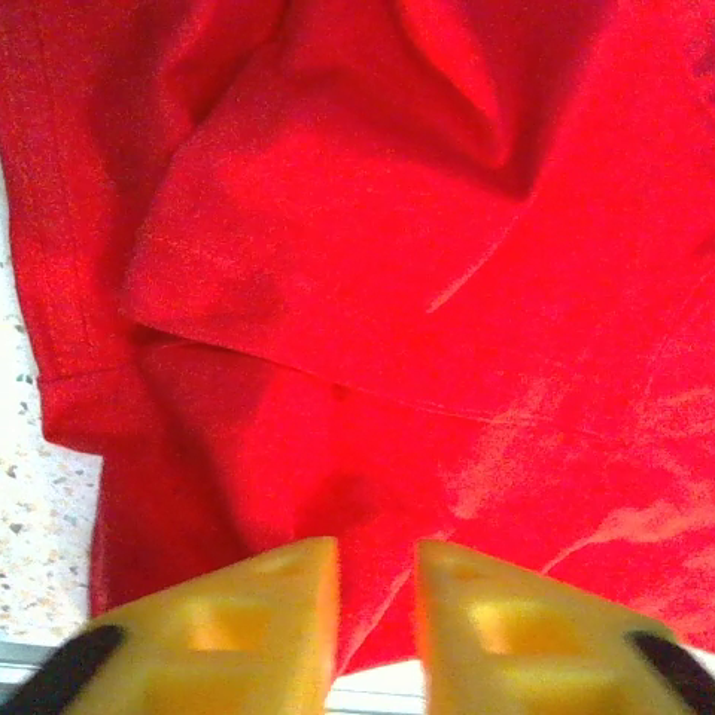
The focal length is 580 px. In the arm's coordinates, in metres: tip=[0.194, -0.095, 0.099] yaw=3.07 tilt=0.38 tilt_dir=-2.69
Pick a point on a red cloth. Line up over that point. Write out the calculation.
Red cloth: at (374, 268)
Where the gripper would land: (299, 428)
Gap right in the picture ≈ 0.023 m
Gap up in the picture ≈ 0.039 m
Picture right, in the arm's axes = (cos(yaw), sin(yaw)) = (cos(3.07), sin(3.07)) = (-0.997, 0.072)
Picture up, in the arm's axes = (-sin(yaw), cos(yaw)) = (-0.072, -0.997)
Move = gap right * picture right + gap up * picture up = 0.023 * (-0.997, 0.072) + 0.039 * (-0.072, -0.997) = (-0.026, -0.037) m
Target = tip + move = (0.194, -0.095) + (-0.026, -0.037) = (0.168, -0.132) m
Length of the move = sqrt((-0.026)^2 + (-0.037)^2) = 0.045 m
Lined up already (within 0.02 m)? 0.045 >= 0.02, so no
